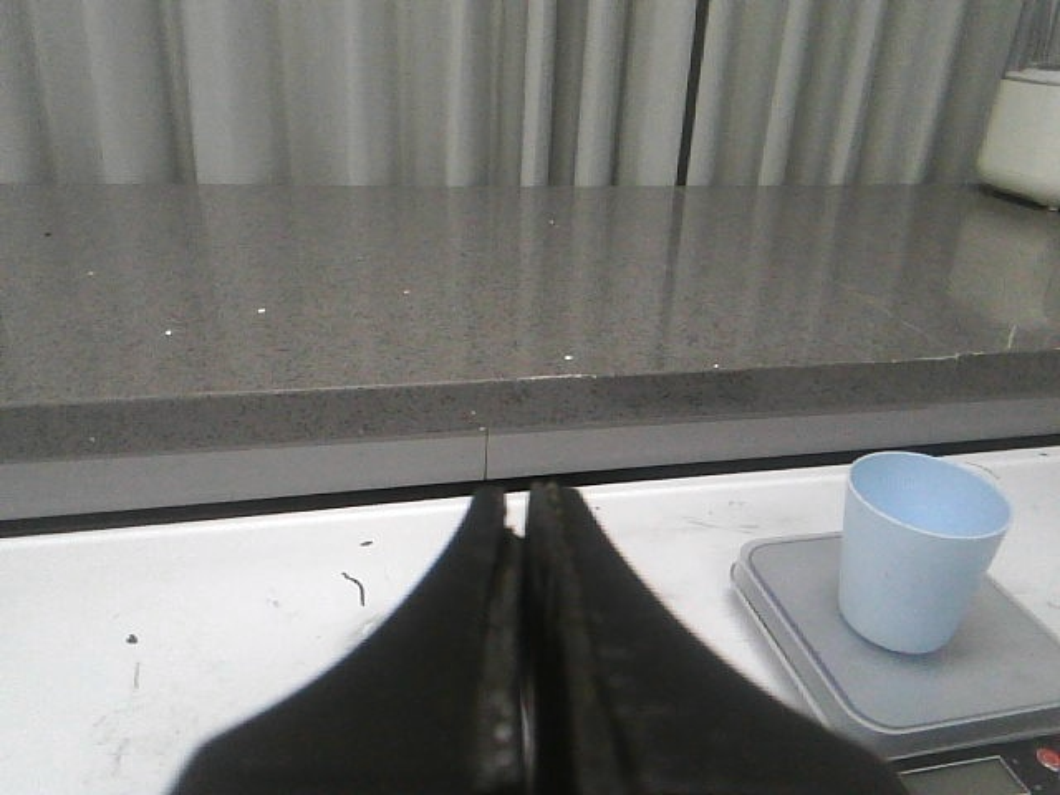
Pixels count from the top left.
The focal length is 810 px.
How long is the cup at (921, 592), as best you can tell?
4.0 in
